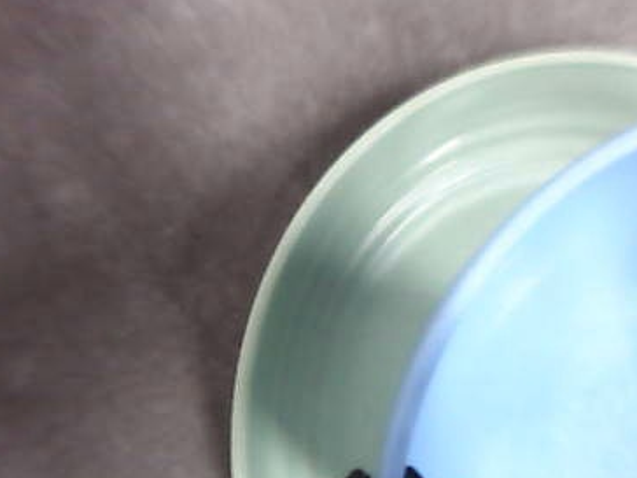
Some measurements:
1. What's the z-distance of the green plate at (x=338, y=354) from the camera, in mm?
199 mm or so.
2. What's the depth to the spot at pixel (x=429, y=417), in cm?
Roughly 15.3 cm.
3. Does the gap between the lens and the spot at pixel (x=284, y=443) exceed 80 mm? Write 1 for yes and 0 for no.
1
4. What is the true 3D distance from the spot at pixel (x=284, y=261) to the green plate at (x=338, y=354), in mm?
I'd say 30 mm.
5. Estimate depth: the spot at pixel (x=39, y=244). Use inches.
Depth: 8.1 in.
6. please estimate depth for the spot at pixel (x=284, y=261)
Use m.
I'd say 0.186 m.
